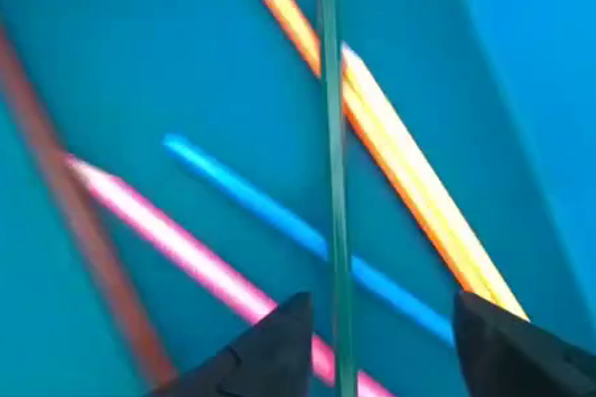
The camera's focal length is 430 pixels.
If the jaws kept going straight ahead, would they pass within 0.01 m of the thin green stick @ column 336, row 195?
No.
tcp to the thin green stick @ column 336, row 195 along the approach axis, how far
0.044 m.
